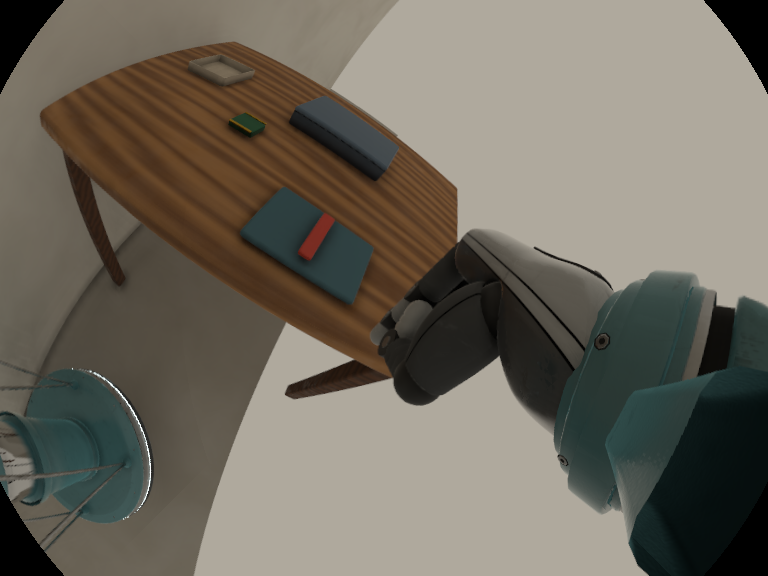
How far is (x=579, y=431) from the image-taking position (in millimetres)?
37

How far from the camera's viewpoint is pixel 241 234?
0.29 metres

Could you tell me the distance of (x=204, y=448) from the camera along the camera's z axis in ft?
2.12

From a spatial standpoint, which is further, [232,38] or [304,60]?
[304,60]

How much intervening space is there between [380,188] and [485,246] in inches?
18.69

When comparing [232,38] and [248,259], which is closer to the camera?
[248,259]

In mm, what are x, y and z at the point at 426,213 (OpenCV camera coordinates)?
(102, -179, 601)

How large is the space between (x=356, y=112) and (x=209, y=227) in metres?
0.61

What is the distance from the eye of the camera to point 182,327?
785 mm

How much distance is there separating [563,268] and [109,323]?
1.22 m

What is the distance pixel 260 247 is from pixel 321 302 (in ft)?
0.35

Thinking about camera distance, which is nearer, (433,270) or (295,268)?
(433,270)

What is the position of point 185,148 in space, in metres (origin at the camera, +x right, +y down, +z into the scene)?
(-0.312, -0.219, 0.281)

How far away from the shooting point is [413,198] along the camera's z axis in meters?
0.60

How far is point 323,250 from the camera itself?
1.156ft

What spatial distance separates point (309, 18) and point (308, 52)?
13.21 inches

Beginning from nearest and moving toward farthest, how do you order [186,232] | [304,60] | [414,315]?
1. [414,315]
2. [186,232]
3. [304,60]

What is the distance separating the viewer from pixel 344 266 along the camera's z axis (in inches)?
14.28

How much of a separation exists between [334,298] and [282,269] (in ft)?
0.26

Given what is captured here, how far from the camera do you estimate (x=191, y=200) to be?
0.27 meters

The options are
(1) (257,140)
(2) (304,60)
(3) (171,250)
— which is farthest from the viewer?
(2) (304,60)

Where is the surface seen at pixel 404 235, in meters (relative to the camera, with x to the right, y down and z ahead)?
(0.040, -0.104, 0.504)

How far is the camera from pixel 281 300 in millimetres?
298
